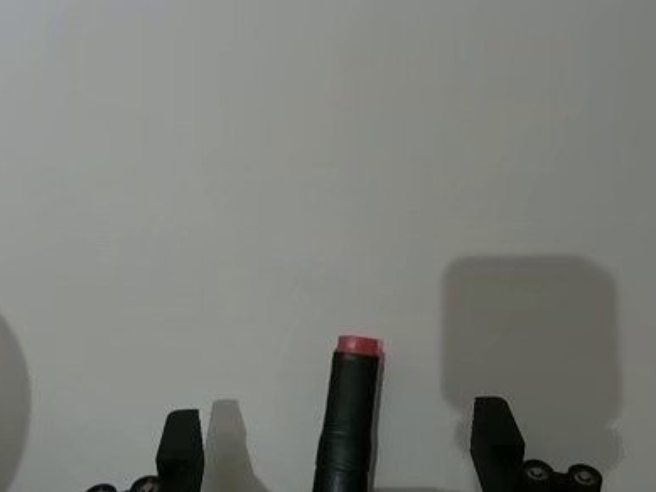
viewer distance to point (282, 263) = 21.9 centimeters.
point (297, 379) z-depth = 21.0 centimeters.
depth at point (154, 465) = 20.5 centimeters.
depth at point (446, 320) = 21.2 centimeters.
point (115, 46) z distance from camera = 24.4 centimeters.
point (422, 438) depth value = 20.3 centimeters.
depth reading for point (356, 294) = 21.6 centimeters.
